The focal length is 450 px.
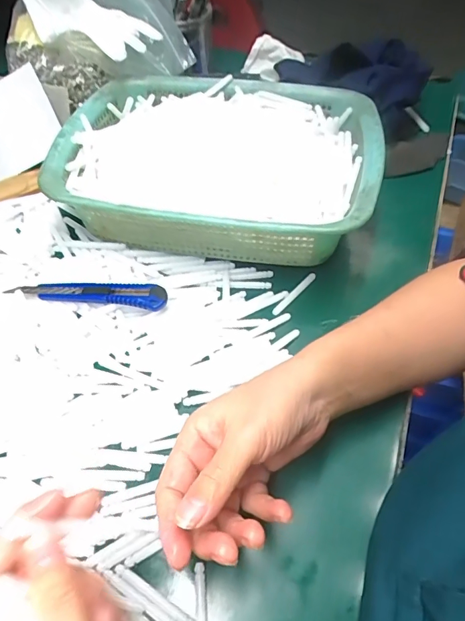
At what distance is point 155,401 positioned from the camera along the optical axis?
34.6cm

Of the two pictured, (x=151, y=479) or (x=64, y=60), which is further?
(x=64, y=60)

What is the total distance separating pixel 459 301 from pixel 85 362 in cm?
28.7

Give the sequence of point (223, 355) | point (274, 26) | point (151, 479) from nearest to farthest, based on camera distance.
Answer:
point (151, 479) → point (223, 355) → point (274, 26)

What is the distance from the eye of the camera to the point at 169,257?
41.8cm

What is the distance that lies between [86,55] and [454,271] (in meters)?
0.404

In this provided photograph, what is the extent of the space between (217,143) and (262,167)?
0.053 metres

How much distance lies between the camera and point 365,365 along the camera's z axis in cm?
29.6

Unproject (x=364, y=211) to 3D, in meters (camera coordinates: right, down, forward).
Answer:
(0.102, -0.076, 0.351)

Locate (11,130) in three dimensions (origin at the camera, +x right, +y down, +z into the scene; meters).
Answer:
(-0.228, -0.186, 0.468)

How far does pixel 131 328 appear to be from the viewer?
0.383 m

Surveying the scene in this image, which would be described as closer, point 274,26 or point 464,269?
point 464,269

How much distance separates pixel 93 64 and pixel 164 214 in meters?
0.224

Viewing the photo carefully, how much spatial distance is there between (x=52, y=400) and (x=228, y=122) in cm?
31.8

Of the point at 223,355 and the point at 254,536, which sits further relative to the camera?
the point at 223,355

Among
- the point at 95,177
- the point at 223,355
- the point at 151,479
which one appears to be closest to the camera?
the point at 151,479

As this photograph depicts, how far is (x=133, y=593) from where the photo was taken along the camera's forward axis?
0.273 m

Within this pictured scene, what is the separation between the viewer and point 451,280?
341 millimetres

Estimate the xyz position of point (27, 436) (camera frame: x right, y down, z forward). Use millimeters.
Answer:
(-148, 91, 327)

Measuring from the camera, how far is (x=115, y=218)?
0.390 metres

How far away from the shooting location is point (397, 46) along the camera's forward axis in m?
0.493

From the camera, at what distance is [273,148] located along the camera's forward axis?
46.9 cm

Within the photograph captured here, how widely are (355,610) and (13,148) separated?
0.503 m
